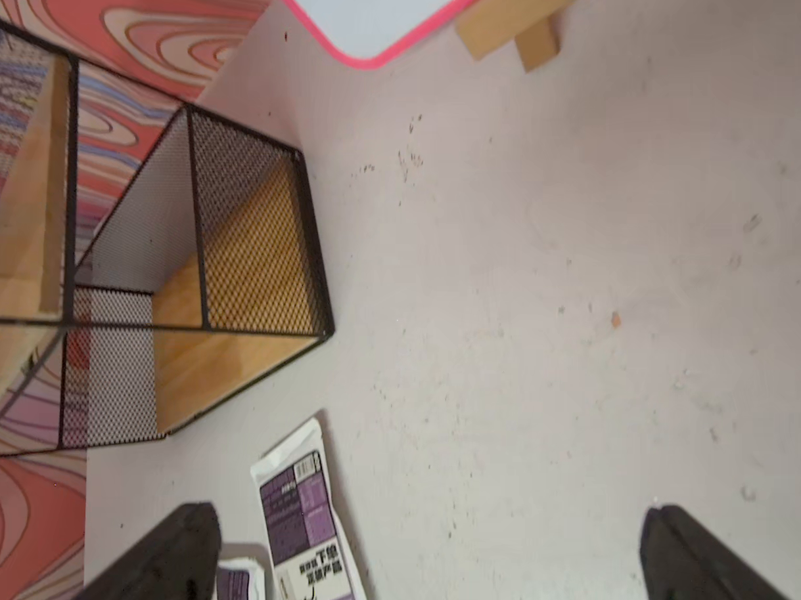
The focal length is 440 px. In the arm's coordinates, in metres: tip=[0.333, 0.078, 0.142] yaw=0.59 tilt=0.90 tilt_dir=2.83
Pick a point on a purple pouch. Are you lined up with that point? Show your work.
Purple pouch: at (309, 542)
Spot straight below the gripper: (627, 449)
Offset right in the image ≈ -0.216 m
Offset up in the image ≈ -0.078 m
Image right, in the arm's axes = (cos(yaw), sin(yaw)) = (cos(0.59), sin(0.59)) = (0.831, 0.556)
Image up, in the arm's axes = (-sin(yaw), cos(yaw)) = (-0.556, 0.831)
Move = offset right × image right + offset up × image up = -0.216 × (0.831, 0.556) + (-0.078) × (-0.556, 0.831) = (-0.136, -0.185) m
Target = tip + move = (0.333, 0.078) + (-0.136, -0.185) = (0.197, -0.107) m
Length of the move = √((-0.136)² + (-0.185)²) = 0.230 m
Lined up (within 0.02 m)? 0.230 ≥ 0.02, so no
